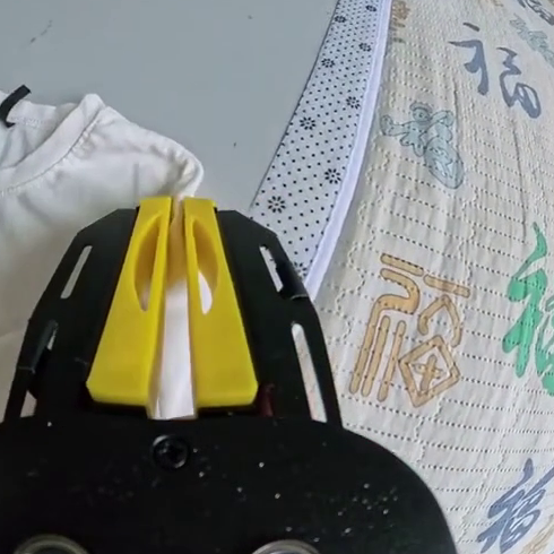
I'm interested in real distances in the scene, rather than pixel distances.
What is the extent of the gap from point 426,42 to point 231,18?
22.5cm

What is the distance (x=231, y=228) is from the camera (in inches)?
3.99

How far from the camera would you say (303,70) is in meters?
0.253

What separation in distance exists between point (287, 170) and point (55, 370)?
21.2 centimetres

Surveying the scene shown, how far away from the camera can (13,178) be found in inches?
7.56

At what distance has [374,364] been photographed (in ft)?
0.736

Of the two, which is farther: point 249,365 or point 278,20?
point 278,20

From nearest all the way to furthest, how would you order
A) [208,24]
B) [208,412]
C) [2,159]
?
[208,412] → [2,159] → [208,24]

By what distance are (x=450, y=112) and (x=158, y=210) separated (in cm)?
30.3

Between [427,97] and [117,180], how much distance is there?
296 mm

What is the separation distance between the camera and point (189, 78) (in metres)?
0.236

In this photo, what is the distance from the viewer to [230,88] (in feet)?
0.785

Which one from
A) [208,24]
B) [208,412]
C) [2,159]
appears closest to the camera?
[208,412]

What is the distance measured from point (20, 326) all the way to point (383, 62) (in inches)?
15.68

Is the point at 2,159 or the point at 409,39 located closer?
the point at 2,159

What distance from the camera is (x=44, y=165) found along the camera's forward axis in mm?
196

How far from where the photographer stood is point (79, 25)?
9.22 inches

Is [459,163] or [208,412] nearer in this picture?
[208,412]

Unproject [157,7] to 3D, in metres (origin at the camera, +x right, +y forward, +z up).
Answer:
(-0.113, 0.250, 0.296)

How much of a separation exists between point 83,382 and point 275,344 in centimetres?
4.4

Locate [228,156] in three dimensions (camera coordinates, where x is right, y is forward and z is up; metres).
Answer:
(-0.034, 0.228, 0.091)

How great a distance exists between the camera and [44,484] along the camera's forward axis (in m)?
0.038

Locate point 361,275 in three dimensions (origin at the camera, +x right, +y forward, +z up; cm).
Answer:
(6.1, 23.3, 0.0)
